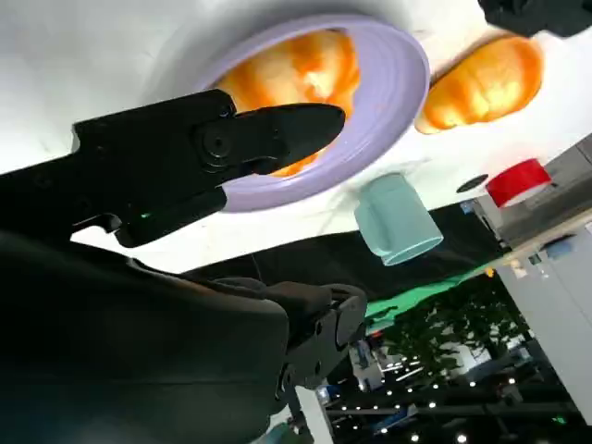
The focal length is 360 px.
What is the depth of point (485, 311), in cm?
374.5
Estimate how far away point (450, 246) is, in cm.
101.4
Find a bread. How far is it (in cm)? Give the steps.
Pixel: (498, 79)
Opposite edges: (466, 58), (490, 121)
Size in the image = √((490 − 466)² + (121 − 58)²) = 67 px
Real size ≈ 5.6 cm
Depth = focal length × real size / size in the image = 360 × 5.6 / 67 = 30.1 cm
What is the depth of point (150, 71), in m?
0.20
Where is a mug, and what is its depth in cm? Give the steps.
Pixel: (400, 230)
Opposite edges: (364, 238), (421, 202)
Size in the image = √((421 − 364)² + (238 − 202)²) = 67 px
Real size ≈ 8.5 cm
Depth = focal length × real size / size in the image = 360 × 8.5 / 67 = 45.7 cm
